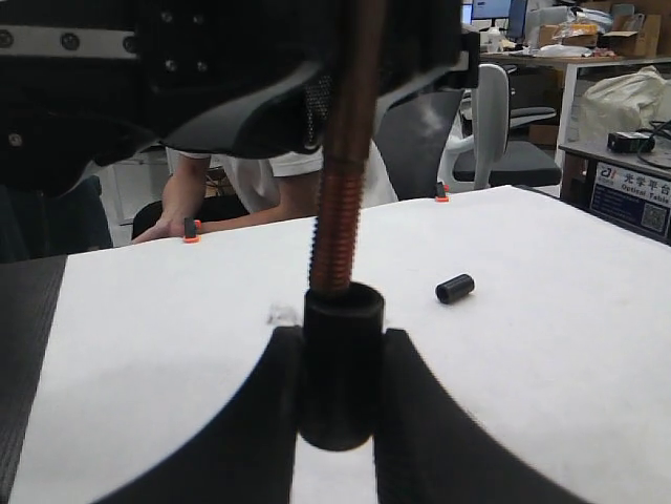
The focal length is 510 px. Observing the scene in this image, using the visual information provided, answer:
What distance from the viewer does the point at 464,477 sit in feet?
0.21

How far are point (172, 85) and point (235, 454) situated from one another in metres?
0.09

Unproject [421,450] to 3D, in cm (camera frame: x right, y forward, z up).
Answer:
(1.1, 7.2, -3.1)

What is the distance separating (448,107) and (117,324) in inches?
35.34

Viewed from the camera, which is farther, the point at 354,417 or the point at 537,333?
the point at 537,333

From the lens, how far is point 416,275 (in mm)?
497

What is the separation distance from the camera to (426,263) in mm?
524

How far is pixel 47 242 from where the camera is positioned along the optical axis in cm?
160.4

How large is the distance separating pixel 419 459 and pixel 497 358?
1.053 ft

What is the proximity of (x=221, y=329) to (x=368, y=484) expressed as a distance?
19.2 centimetres

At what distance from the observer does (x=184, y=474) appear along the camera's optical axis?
64 mm

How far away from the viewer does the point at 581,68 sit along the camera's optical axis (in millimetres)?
3134

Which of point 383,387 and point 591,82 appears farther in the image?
point 591,82

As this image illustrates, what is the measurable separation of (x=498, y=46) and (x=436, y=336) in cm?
363.1

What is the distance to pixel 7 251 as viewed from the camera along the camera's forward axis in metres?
1.43

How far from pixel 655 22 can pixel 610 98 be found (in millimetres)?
612

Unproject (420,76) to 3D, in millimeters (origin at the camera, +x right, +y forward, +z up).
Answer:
(17, 105, 31)

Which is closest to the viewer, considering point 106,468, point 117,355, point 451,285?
point 106,468

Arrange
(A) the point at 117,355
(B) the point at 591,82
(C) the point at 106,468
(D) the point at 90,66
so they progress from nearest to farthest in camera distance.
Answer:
(D) the point at 90,66, (C) the point at 106,468, (A) the point at 117,355, (B) the point at 591,82

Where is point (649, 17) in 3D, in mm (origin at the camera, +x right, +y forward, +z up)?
(1835, 3030, 1248)

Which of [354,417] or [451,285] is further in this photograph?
[451,285]

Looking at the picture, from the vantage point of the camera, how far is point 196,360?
0.37m

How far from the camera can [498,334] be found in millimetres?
396
